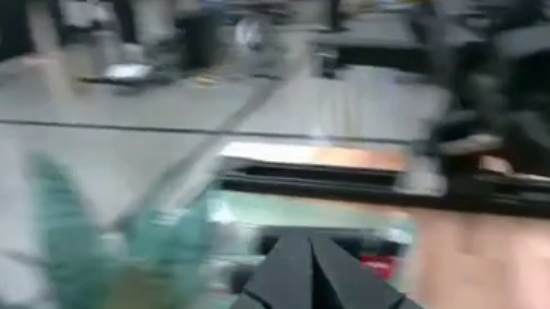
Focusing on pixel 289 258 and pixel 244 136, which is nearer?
pixel 289 258

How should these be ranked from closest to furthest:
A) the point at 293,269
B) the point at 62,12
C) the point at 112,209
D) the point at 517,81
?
the point at 293,269 < the point at 517,81 < the point at 112,209 < the point at 62,12

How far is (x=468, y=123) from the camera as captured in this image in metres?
0.481

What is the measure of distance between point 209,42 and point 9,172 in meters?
2.218

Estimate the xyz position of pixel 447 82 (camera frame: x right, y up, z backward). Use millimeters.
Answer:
(192, 80, -544)

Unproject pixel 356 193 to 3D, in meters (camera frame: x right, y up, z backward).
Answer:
(0.116, -0.056, -0.696)

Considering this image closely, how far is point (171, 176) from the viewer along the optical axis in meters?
2.844

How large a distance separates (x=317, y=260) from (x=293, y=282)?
12mm

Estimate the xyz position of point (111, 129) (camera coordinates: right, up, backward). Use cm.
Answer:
(-124.5, 19.0, -367.0)

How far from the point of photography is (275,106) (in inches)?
143.56

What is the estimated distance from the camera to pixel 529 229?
0.594m

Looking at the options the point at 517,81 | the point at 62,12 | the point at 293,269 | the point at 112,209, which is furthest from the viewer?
the point at 62,12

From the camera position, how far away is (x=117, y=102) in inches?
165.62

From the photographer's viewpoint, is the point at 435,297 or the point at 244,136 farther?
the point at 244,136

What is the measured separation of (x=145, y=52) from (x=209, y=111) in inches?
51.96

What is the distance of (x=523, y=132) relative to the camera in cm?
41.6

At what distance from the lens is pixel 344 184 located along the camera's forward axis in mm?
718

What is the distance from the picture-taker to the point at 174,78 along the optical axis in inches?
183.75

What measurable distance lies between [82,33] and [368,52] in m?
4.162

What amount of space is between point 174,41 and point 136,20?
0.382 metres

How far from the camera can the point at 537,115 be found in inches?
16.55

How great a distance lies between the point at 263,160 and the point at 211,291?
1.310ft

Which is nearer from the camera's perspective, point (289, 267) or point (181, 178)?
point (289, 267)
